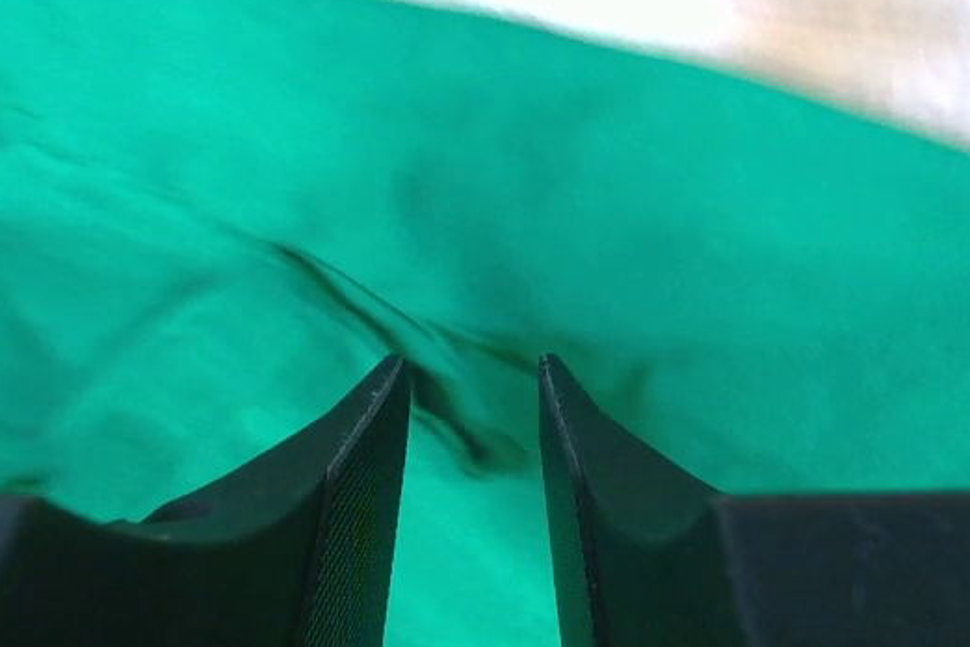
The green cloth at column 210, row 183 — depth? 18.0 cm
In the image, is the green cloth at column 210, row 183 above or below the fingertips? above
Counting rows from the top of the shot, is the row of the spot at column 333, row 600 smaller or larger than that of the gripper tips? larger
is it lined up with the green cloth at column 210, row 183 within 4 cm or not no
